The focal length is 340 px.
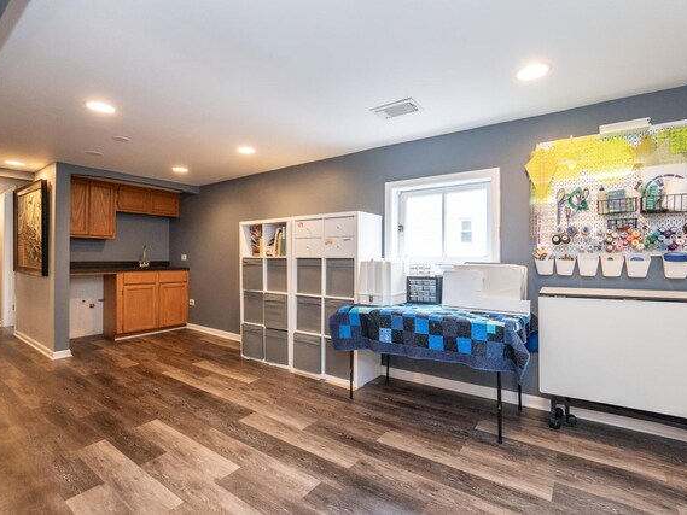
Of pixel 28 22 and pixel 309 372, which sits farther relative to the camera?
pixel 309 372

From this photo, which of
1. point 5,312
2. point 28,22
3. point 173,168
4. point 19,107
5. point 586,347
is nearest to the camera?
point 28,22

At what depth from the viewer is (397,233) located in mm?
3415

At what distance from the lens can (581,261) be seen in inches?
96.6

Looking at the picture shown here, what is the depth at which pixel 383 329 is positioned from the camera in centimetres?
262

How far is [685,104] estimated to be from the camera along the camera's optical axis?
216 cm

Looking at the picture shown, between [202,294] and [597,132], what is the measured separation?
515 centimetres

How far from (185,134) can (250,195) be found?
160cm

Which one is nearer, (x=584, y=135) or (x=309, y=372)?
(x=584, y=135)

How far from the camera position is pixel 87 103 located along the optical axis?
8.24 ft

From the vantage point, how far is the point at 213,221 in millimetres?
5200

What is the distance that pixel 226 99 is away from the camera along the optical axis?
2.47m

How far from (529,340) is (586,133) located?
62.3 inches

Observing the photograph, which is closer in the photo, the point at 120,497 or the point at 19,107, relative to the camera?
the point at 120,497

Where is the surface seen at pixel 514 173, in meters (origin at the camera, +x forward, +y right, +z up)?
(2.74, 1.39, 0.68)

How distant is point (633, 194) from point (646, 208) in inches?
5.9

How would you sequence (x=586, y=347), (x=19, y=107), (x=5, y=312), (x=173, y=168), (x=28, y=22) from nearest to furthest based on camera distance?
(x=28, y=22), (x=586, y=347), (x=19, y=107), (x=173, y=168), (x=5, y=312)

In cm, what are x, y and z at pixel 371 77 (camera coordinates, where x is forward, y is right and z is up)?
(214, 18, 112)

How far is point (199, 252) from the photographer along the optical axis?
17.7 ft

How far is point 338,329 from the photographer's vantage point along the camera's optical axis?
2.85m

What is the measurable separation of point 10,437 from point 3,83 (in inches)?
89.2

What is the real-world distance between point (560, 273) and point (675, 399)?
3.20 ft

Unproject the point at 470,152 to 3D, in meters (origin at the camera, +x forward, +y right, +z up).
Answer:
(2.95, 1.11, 0.91)
